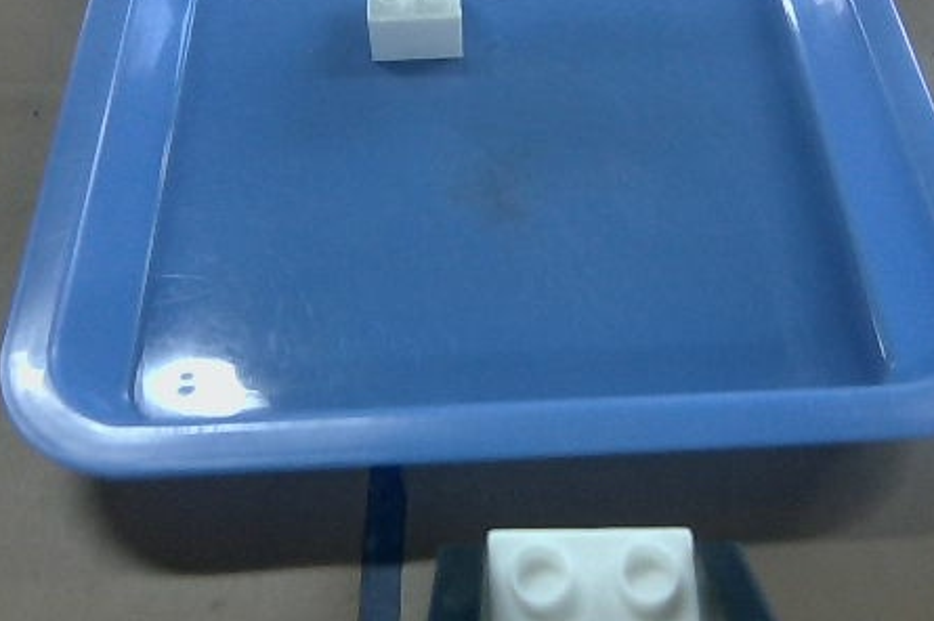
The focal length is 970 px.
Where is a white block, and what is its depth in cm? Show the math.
Location: (414, 3)
Endpoints: (368, 6), (460, 6)
Apparent size = 460 − 368 = 92 px
Actual size ≈ 3.2 cm
Depth = focal length × actual size ÷ apparent size = 970 × 3.2 ÷ 92 = 33.7 cm
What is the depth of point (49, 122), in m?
0.327
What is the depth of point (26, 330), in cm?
24.3
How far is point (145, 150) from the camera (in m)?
0.310
